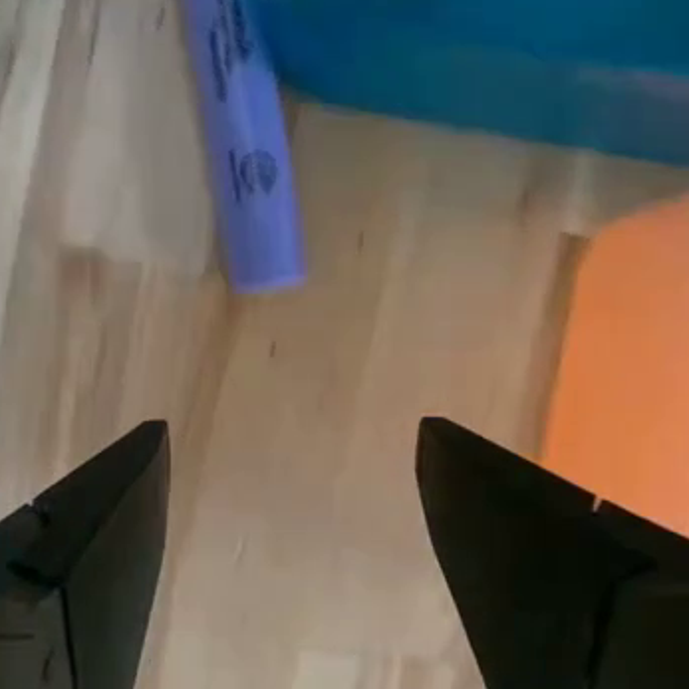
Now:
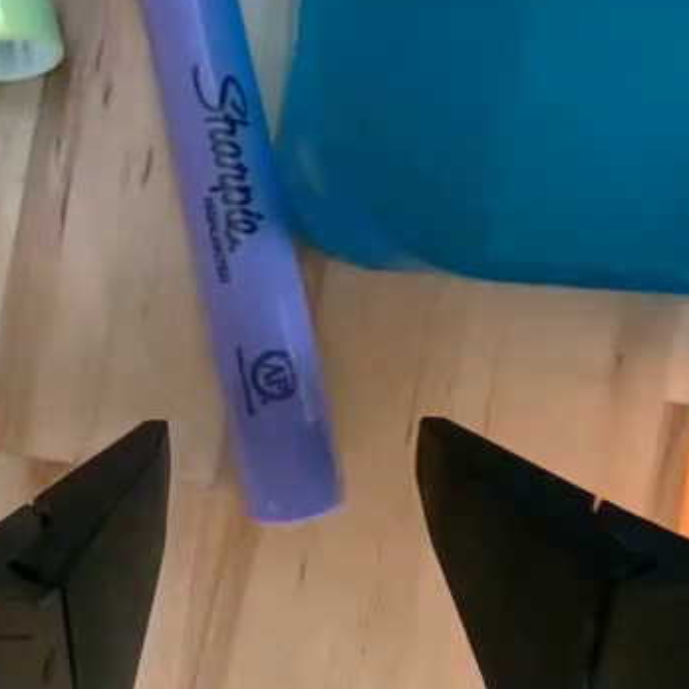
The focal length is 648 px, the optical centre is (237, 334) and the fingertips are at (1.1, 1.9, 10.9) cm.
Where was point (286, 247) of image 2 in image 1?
[270, 77]
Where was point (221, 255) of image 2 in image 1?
[220, 78]
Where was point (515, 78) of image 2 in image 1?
out of view
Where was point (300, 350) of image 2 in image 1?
[279, 158]
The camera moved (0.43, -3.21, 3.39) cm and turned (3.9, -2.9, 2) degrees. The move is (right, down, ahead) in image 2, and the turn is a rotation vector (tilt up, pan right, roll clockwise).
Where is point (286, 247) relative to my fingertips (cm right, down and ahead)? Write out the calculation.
Match in image 1: (270, 77)
Lens distortion: small
Corrected for the turn = (270, 77) rotated by (-3.9, 2.9, -2) degrees = (294, 124)
Disparity in y = 124 - 247 = -123 px
Pixels from centre = 124 - 334 = -210 px
Depth = (focal length · move down - pixels from centre · move ahead) / disparity = (648 · (-3.21) - (-210) · 3.39) / (-123) = (-2080.08 - (-711.9)) / (-123) = -1368.18 / (-123) = 11.1 cm
Right of the camera = (x - centre x) · depth / focal length = (286 - 237) · 11.1 / 648 = 0.8 cm
Down from the camera = (y - centre y) · depth / focal length = (247 - 334) · 11.1 / 648 = -1.5 cm
From the fingertips = (right, down, depth) - fingertips = (0.8, -1.5, 11.1) - (1.1, 1.9, 10.9) = (-0.3, -3.4, 0.2) cm
Between the fingers? no
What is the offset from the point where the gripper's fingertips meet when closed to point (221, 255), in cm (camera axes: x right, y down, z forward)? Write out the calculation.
Match in image 1: (220, 78)
Lens distortion: small
Corrected for the turn = (220, 78) rotated by (-3.9, 2.9, -2) degrees = (245, 128)
Disparity in y = 128 - 255 = -127 px
Pixels from centre = 128 - 334 = -206 px
Depth = (focal length · move down - pixels from centre · move ahead) / disparity = (648 · (-3.21) - (-206) · 3.39) / (-127) = (-2080.08 - (-698.34)) / (-127) = -1381.74 / (-127) = 10.9 cm
Right of the camera = (x - centre x) · depth / focal length = (221 - 237) · 10.9 / 648 = -0.3 cm
Down from the camera = (y - centre y) · depth / focal length = (255 - 334) · 10.9 / 648 = -1.3 cm
From the fingertips = (right, down, depth) - fingertips = (-0.3, -1.3, 10.9) - (1.1, 1.9, 10.9) = (-1.4, -3.2, 0.0) cm
Between the fingers? no
